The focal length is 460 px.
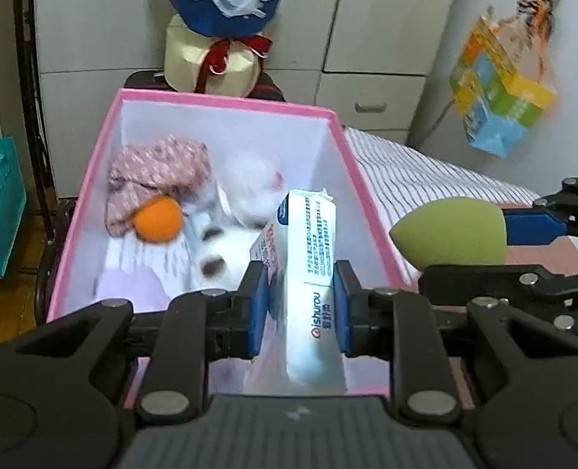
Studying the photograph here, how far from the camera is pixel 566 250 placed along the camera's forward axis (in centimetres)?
52.6

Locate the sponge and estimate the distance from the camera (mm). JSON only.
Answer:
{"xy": [449, 231], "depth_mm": 185}

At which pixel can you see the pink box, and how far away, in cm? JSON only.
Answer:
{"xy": [224, 103], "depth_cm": 40.0}

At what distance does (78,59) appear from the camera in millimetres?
898

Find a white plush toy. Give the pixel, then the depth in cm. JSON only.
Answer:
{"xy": [224, 253], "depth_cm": 31.7}

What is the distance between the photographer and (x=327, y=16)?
1010 millimetres

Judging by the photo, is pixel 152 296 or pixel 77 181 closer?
pixel 152 296

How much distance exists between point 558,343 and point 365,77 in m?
1.20

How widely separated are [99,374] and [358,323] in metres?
0.06

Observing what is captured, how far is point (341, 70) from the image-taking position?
3.730 feet

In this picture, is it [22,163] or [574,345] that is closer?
[574,345]

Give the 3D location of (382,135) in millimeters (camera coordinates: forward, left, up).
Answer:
(1346, -286, 299)

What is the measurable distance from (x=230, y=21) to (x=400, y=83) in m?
0.67

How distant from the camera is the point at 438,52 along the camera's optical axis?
1.21m

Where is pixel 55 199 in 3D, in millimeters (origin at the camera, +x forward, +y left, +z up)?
(1171, 662, 80)

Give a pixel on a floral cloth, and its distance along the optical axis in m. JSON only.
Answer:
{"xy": [156, 173], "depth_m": 0.367}

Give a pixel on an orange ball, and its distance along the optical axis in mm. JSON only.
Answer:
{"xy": [156, 219], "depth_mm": 371}

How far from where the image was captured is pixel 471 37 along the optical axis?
0.93 metres

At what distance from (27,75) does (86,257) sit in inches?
23.53

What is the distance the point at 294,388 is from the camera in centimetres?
12.6

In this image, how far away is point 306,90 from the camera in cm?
115.3
